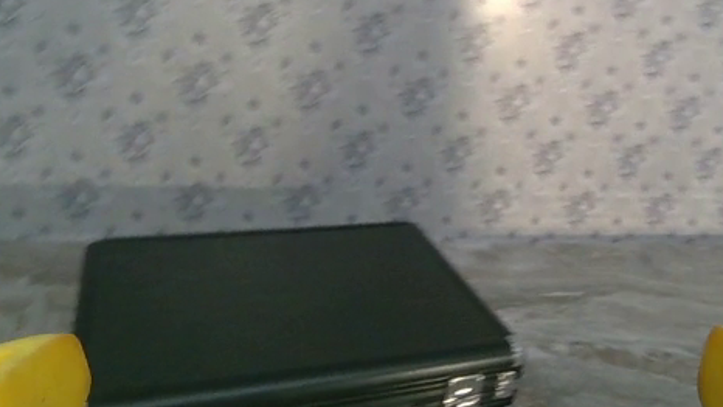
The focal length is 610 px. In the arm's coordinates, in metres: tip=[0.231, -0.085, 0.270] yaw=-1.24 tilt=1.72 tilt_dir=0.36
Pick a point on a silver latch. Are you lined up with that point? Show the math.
Silver latch: pixel (461, 400)
Going straight down, the gripper lands: below the image
Error right in the image ≈ 0.077 m
Error up in the image ≈ 0.265 m
Image right, in the arm's axes = (cos(yaw), sin(yaw)) = (cos(-1.24), sin(-1.24)) = (0.325, -0.946)
Image up, in the arm's axes = (-sin(yaw), cos(yaw)) = (0.946, 0.325)
Move = error right · image right + error up · image up = 0.077 · (0.325, -0.946) + 0.265 · (0.946, 0.325) = (0.276, 0.013) m
New position = tip + move = (0.231, -0.085) + (0.276, 0.013) = (0.507, -0.072) m
Length of the move = √(0.276² + 0.013²) = 0.276 m
Lined up (within 0.02 m)? 0.276 ≥ 0.02, so no
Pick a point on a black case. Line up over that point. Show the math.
Black case: pixel (303, 333)
Going straight down, the gripper lands: below the image
Error right in the image ≈ -0.035 m
Error up in the image ≈ 0.280 m
Image right, in the arm's axes = (cos(yaw), sin(yaw)) = (cos(-1.24), sin(-1.24)) = (0.325, -0.946)
Image up, in the arm's axes = (-sin(yaw), cos(yaw)) = (0.946, 0.325)
Move = error right · image right + error up · image up = -0.035 · (0.325, -0.946) + 0.280 · (0.946, 0.325) = (0.254, 0.124) m
New position = tip + move = (0.231, -0.085) + (0.254, 0.124) = (0.485, 0.039) m
Length of the move = √(0.254² + 0.124²) = 0.283 m
Already lined up (within 0.02 m)? 0.283 ≥ 0.02, so no
